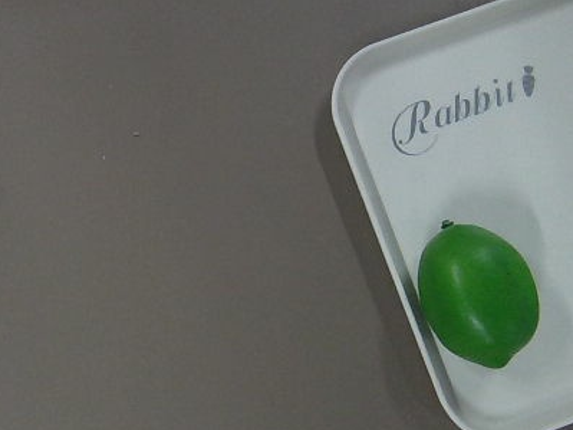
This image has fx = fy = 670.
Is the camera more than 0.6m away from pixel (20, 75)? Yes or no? No.
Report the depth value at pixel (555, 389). In this image, the depth of pixel (555, 389) is roughly 0.365m.
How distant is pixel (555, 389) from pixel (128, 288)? The straight-line distance between pixel (128, 288) and pixel (555, 389) is 0.233m.
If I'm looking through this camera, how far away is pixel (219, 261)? From the viewpoint of this photo, pixel (219, 261) is 0.357m away.
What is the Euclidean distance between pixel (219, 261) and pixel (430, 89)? The straight-line distance between pixel (219, 261) and pixel (430, 89) is 0.149m.
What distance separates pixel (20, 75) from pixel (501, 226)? Going straight from pixel (20, 75) to pixel (501, 226) covers 0.275m.
